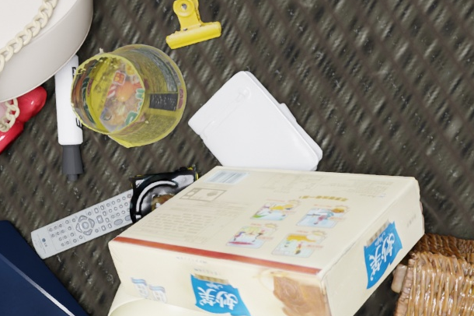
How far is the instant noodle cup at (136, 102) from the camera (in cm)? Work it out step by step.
Edges: (71, 95), (187, 95)
True size across the view ≈ 10.7 cm
Apparent size = 187 − 71 = 116 px
Focal length ≈ 710 px
Depth = focal length × true size / apparent size = 710 × 10.7 / 116 = 65.5 cm
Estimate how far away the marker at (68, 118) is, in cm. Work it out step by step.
Edges: (65, 63), (72, 179)
True size across the view ≈ 11.7 cm
Apparent size = √((72 − 65)² + (179 − 63)²) = 116 px
Depth = focal length × true size / apparent size = 710 × 11.7 / 116 = 71.6 cm
